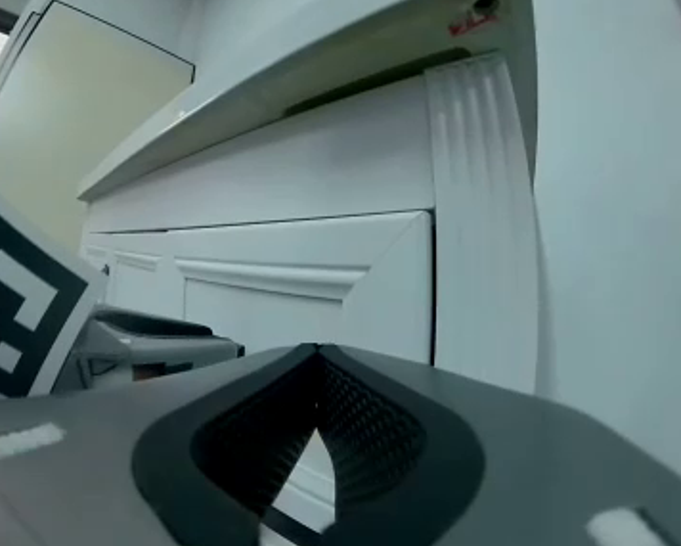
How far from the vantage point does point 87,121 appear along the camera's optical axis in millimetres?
867

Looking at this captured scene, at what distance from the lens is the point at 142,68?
106.1cm

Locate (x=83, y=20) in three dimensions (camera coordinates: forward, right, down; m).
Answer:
(0.761, -1.283, -1.165)

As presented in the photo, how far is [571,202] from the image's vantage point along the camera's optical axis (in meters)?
0.452

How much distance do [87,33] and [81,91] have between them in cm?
36.4

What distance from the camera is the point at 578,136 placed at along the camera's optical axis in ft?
1.408

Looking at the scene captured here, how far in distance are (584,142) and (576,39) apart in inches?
9.71

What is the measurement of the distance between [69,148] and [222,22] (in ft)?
3.680

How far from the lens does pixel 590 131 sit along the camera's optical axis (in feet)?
1.361

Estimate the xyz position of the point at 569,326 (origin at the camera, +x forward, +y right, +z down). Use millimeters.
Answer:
(469, 418, 115)

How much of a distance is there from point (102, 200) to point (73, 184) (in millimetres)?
598

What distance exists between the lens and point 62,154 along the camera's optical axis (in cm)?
79.5

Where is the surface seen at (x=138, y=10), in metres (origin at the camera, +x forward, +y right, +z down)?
(1.150, -1.348, -1.656)

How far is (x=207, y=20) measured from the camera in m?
1.322

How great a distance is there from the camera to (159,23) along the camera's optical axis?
129.0 cm

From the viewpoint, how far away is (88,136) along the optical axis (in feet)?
2.887
